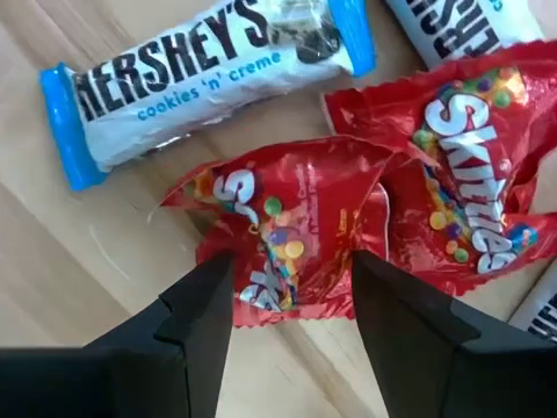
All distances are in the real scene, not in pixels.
The straight-line distance between pixel (349, 213) and pixel (136, 250) is 69 mm.
Comparing how far pixel (349, 213) and pixel (136, 250) are from the camera, the farther is pixel (136, 250).
Pixel (291, 296) lies at a distance from pixel (323, 273) of about 11 mm.
From the lens, pixel (259, 78) is about 91 mm away.
A straight line from pixel (259, 78) to pixel (130, 64) would be 31 mm long.
In camera coordinates, pixel (130, 64) has a depth of 90 mm.
The camera is separated from pixel (272, 50) by 89 mm.
The distance between the camera and pixel (323, 273) comes out to 105 mm.
